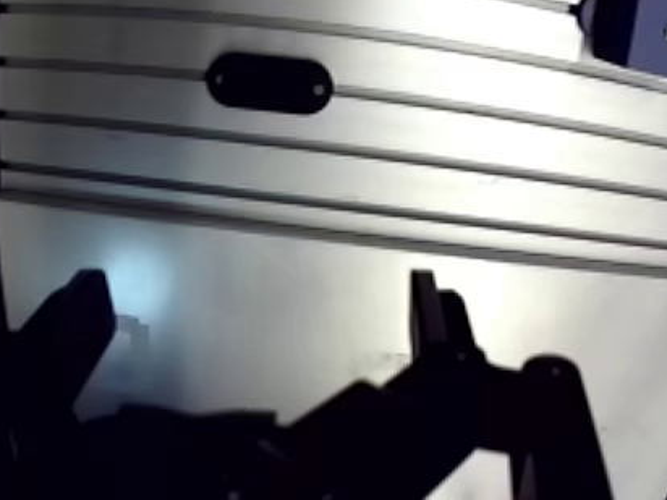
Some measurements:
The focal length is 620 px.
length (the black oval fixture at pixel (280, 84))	10.6cm
